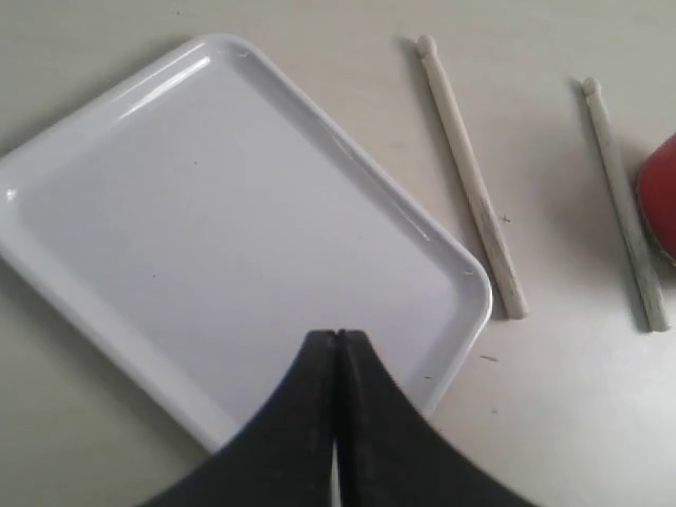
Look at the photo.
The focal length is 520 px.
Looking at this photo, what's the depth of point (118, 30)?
~32.6 centimeters
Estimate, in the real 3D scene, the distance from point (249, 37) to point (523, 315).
~26.6 centimeters
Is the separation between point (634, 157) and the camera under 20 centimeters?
nope
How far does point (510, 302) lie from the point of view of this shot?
~35.3 centimeters
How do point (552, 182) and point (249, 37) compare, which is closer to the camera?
point (249, 37)
